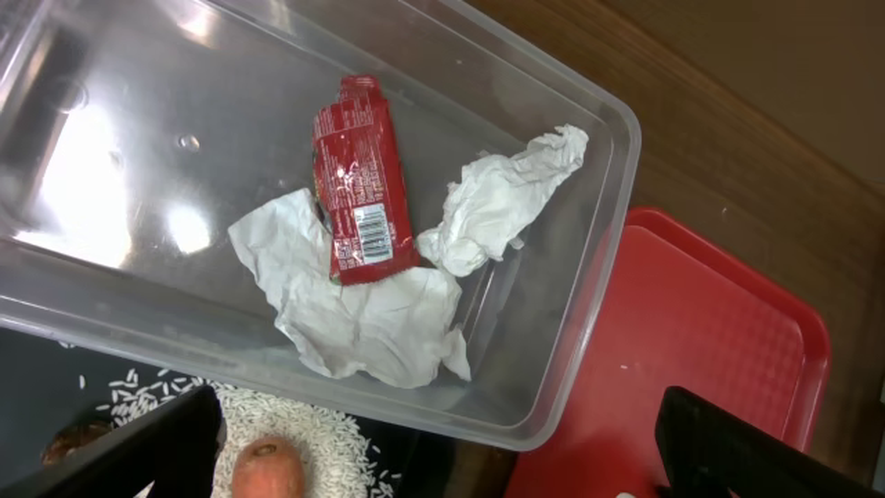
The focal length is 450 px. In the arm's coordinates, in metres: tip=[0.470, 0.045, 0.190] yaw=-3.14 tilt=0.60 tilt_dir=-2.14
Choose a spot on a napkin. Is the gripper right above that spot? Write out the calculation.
Napkin: at (374, 318)
Where the gripper would land: (340, 321)
Error right in the image ~ 0.020 m
Error up in the image ~ 0.000 m
Image right, in the arm's axes = (cos(yaw), sin(yaw)) = (cos(-3.14), sin(-3.14)) = (-1.000, -0.002)
Image up, in the arm's axes = (-sin(yaw), cos(yaw)) = (0.002, -1.000)
Move = error right * image right + error up * image up = 0.020 * (-1.000, -0.002) + 0.000 * (0.002, -1.000) = (-0.020, 0.000) m
Target = tip + move = (0.470, 0.045) + (-0.020, 0.000) = (0.450, 0.045) m
Length of the move = sqrt((-0.020)**2 + 0.000**2) = 0.02000 m
Lined up (within 0.02 m)? 0.02000 >= 0.02, so no
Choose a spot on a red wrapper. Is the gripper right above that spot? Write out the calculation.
Red wrapper: at (362, 180)
Where the gripper would land: (340, 321)
Error right in the image ~ 0.010 m
Error up in the image ~ 0.078 m
Image right, in the arm's axes = (cos(yaw), sin(yaw)) = (cos(-3.14), sin(-3.14)) = (-1.000, -0.002)
Image up, in the arm's axes = (-sin(yaw), cos(yaw)) = (0.002, -1.000)
Move = error right * image right + error up * image up = 0.010 * (-1.000, -0.002) + 0.078 * (0.002, -1.000) = (-0.010, -0.078) m
Target = tip + move = (0.470, 0.045) + (-0.010, -0.078) = (0.460, -0.033) m
Length of the move = sqrt((-0.010)**2 + (-0.078)**2) = 0.079 m
Lined up (within 0.02 m)? 0.079 >= 0.02, so no
